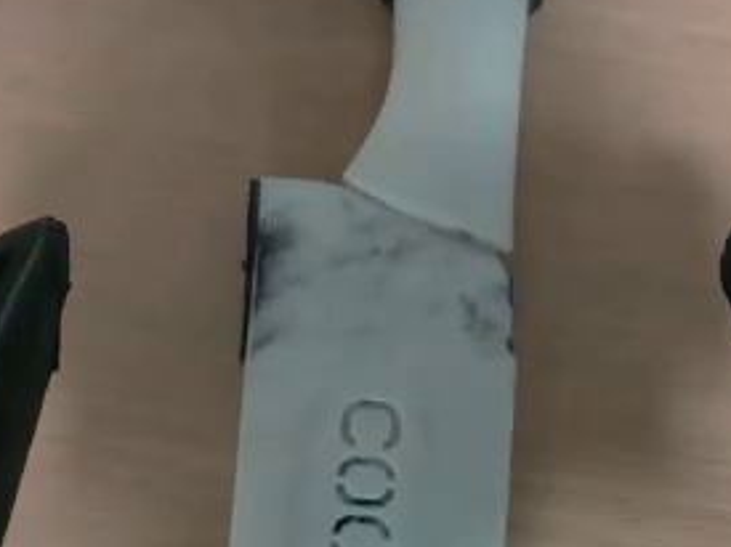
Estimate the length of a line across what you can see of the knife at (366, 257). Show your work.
Real span ≈ 4.1 cm
Endpoints: (252, 250), (509, 268)
Span in the image = √((509 - 252)² + (268 - 250)²) = 258 px
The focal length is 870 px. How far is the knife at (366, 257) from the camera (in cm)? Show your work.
Depth = focal length · real span / span in the image = 870 · 4.1 / 258 = 13.8 cm
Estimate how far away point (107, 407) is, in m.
0.148
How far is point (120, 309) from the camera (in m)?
0.151
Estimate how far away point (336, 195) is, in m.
0.140
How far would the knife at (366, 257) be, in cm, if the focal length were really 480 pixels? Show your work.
Depth = focal length · real span / span in the image = 480 · 4.1 / 258 = 7.6 cm
